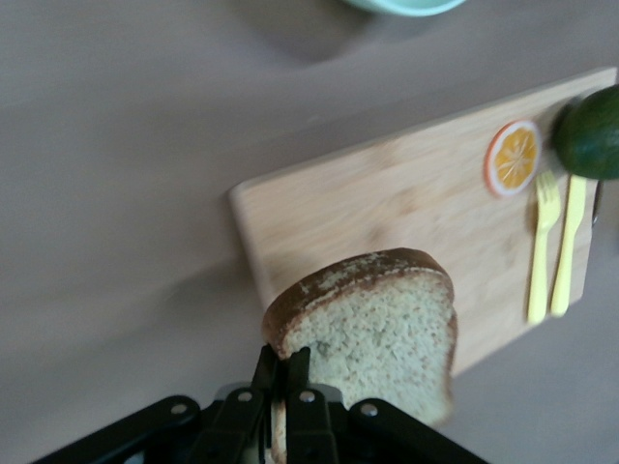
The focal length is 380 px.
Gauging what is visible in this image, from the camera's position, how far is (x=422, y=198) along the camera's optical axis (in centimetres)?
26.5

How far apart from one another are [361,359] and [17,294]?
17.7 centimetres

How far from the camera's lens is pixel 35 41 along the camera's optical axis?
0.16 meters

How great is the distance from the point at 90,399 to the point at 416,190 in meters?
0.25

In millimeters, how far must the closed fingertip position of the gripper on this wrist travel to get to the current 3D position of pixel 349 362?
28

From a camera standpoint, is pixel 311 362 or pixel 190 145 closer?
pixel 311 362

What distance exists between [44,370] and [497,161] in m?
0.32

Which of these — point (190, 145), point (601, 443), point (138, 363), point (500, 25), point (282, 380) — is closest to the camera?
point (282, 380)

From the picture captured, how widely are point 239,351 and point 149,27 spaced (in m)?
0.20

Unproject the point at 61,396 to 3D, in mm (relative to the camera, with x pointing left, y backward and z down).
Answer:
(146, -216, 95)

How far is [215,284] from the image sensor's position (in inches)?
9.22

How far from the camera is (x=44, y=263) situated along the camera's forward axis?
0.628 feet

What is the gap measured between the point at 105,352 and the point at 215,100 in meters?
0.16

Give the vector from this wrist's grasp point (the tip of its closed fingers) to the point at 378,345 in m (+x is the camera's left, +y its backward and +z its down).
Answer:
(-0.041, -0.005, -0.009)

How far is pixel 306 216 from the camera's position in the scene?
0.761 feet

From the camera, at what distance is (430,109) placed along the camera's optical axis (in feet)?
0.85

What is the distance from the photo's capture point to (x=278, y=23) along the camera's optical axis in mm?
201

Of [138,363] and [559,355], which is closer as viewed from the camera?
[138,363]

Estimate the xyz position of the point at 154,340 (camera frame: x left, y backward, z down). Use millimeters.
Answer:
(97, -229, 66)

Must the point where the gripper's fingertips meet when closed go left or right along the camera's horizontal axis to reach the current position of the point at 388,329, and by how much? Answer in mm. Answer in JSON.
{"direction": "right", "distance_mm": 45}

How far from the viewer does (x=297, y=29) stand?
20.6 cm

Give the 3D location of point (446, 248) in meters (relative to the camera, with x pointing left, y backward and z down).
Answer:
(-0.105, -0.291, 0.012)

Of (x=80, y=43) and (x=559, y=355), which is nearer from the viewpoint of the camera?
(x=80, y=43)

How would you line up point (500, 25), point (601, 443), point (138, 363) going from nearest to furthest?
1. point (138, 363)
2. point (500, 25)
3. point (601, 443)

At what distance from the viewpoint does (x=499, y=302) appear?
34.6 cm

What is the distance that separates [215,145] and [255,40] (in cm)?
6.0

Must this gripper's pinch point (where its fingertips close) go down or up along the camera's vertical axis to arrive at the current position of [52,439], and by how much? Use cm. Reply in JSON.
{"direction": "down", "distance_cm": 6.3}
